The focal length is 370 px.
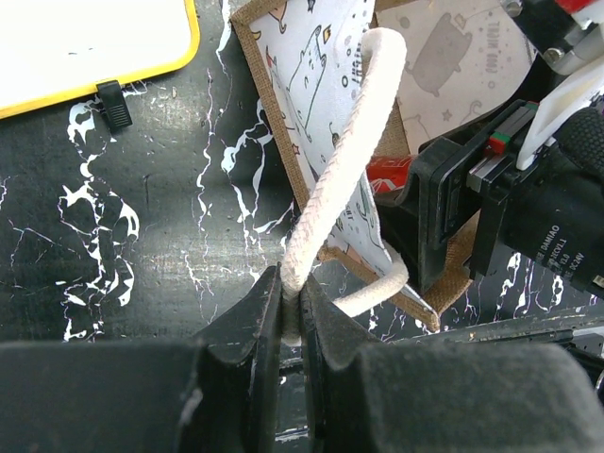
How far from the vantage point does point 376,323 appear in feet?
1.271

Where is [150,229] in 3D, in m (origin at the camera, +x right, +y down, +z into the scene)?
(-0.110, 0.001, 0.280)

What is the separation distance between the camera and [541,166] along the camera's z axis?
0.516ft

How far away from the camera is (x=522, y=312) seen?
0.490 meters

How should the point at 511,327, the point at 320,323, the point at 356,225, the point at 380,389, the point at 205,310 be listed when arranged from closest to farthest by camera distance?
the point at 380,389 < the point at 320,323 < the point at 356,225 < the point at 205,310 < the point at 511,327

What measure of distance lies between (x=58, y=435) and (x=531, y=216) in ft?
0.603

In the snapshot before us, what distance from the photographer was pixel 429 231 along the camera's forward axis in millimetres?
173

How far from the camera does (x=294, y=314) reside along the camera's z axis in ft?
0.372

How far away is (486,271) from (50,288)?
0.927ft

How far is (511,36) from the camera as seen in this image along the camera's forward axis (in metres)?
0.238

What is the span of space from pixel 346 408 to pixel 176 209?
27.2cm

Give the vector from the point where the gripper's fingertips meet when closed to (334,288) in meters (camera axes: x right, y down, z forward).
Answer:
(0.040, 0.038, 0.210)

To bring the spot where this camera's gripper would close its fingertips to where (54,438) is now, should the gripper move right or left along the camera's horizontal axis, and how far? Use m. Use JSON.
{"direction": "left", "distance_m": 0.018}

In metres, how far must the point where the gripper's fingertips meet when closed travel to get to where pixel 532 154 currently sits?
0.111

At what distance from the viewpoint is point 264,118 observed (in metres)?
0.304

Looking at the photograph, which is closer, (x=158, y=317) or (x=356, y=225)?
(x=356, y=225)

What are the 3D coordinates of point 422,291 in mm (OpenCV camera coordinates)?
(73, 36, 212)

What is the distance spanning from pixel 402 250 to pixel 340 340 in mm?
157

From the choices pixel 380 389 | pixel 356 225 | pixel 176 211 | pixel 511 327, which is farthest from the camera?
pixel 511 327

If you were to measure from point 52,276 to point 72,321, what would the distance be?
3.7 cm

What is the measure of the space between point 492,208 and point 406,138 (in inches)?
8.53

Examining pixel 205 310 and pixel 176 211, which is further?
pixel 205 310

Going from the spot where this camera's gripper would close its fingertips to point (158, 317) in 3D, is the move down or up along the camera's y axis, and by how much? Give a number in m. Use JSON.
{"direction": "down", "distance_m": 0.052}

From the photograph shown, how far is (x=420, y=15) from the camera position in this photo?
27.4 centimetres

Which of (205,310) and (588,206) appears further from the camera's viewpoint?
(205,310)

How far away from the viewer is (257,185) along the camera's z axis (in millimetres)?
310

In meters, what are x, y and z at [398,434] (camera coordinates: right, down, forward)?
(0.008, 0.017, 0.029)
